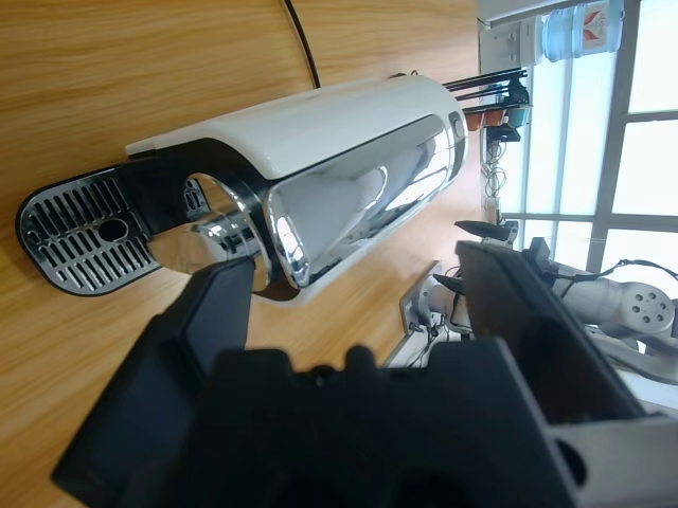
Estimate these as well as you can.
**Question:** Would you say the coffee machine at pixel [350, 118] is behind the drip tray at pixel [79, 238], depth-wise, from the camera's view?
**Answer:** No

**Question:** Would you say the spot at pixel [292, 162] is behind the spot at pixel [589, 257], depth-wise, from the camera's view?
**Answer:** No

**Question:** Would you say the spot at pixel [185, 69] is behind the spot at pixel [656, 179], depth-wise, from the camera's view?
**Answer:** No

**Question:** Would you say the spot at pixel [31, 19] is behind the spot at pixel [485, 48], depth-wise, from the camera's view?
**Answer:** No

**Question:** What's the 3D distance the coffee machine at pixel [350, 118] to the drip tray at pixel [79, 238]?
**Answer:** About 21.1 cm

